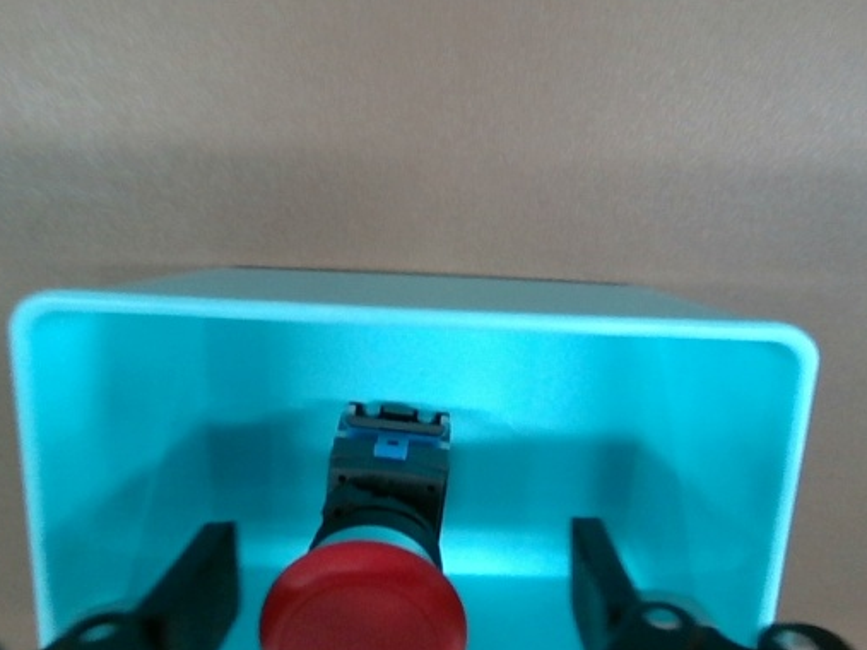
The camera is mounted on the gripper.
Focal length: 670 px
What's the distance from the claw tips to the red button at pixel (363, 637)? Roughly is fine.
5 cm
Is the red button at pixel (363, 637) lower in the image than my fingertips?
yes
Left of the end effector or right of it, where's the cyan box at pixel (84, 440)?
left
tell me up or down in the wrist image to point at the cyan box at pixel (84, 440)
up
